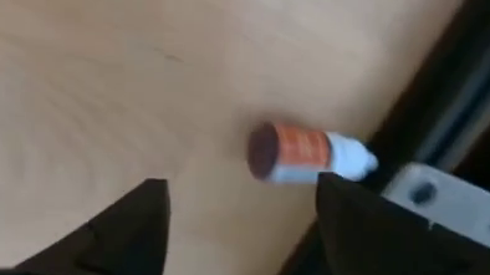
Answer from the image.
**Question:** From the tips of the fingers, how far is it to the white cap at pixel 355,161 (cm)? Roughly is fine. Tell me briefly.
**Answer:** My estimate: 4 centimetres.

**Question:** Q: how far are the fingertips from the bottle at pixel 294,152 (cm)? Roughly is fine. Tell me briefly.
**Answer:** It's 2 centimetres.

